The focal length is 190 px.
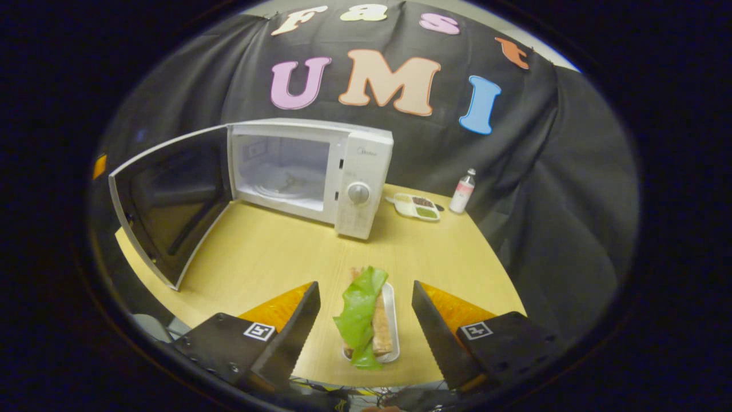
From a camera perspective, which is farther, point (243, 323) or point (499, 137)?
point (499, 137)

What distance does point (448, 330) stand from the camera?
0.07 metres

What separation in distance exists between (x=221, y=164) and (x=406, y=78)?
70.8 cm

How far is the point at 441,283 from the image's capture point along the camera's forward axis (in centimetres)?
33.9

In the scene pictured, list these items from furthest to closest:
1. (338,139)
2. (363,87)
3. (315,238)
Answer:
(363,87) > (315,238) > (338,139)

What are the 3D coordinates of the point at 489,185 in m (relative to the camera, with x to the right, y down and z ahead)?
(0.572, -0.130, 0.710)

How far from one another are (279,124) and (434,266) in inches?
19.74

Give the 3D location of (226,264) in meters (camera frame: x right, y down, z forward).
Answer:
(-0.282, 0.125, 0.267)

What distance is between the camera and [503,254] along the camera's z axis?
0.74 m

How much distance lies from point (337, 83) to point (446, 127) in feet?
1.60

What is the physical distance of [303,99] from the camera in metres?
0.60

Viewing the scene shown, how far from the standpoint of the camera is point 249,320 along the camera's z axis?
0.07 metres

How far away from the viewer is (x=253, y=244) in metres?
0.34

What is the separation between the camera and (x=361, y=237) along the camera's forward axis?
419 mm

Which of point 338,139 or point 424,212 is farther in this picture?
point 424,212

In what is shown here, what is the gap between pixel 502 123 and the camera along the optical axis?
0.54 metres

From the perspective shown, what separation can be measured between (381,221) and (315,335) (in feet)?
1.25

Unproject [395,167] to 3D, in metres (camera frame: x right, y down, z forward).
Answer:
(0.116, -0.198, 0.731)

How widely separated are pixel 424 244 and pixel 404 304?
0.21 metres

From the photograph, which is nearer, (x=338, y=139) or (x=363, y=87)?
(x=338, y=139)

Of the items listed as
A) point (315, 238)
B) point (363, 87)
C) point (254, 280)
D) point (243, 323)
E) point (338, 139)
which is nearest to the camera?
point (243, 323)

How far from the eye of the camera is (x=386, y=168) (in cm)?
32.9
